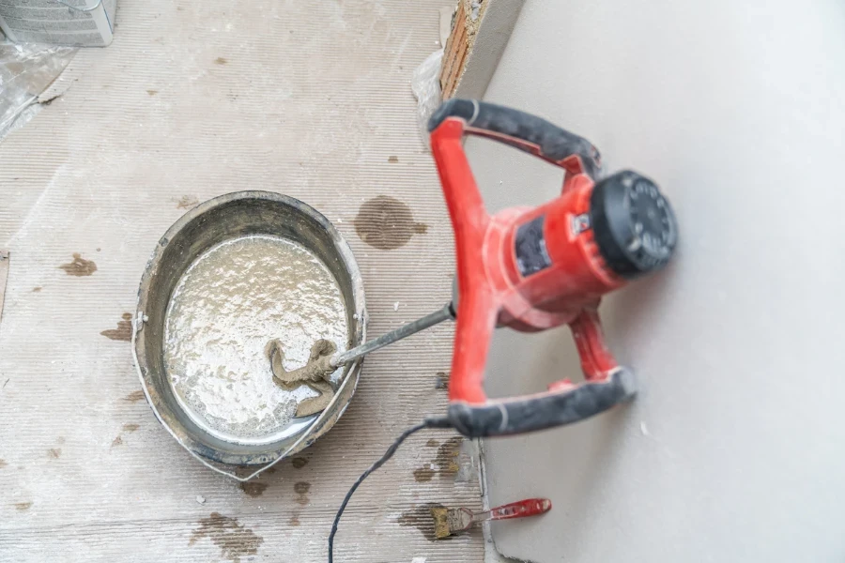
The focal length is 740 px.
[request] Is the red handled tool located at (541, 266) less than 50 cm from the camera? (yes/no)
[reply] No
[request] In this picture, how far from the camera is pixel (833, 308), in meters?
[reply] The depth is 0.635 m.
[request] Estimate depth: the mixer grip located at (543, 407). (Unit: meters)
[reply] It's about 0.756 m away.
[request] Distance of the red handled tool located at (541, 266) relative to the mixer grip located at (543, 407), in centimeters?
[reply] 14.7 cm or so.
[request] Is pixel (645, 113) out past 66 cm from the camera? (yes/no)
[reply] Yes
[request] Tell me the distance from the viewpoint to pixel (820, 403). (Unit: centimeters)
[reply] About 63.5 cm from the camera.
